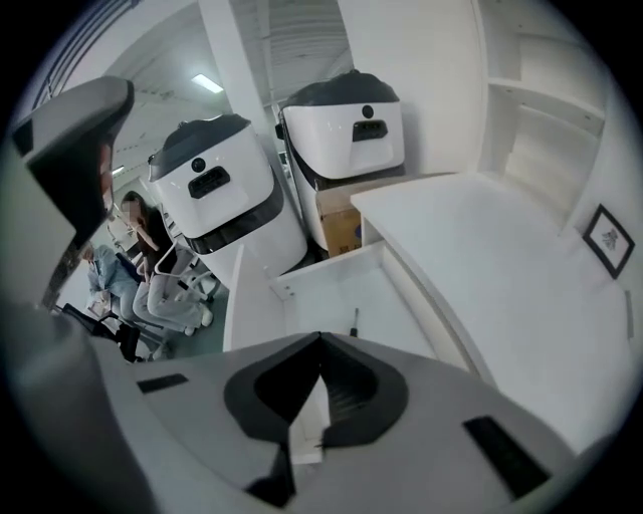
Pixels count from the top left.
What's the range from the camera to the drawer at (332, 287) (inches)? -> 15.2in
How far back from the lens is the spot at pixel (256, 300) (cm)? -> 26.3cm
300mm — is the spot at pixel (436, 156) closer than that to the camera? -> nope
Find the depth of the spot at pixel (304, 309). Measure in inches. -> 14.3in
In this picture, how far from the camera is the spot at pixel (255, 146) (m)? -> 0.515m
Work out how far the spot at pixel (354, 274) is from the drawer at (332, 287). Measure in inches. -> 2.6in
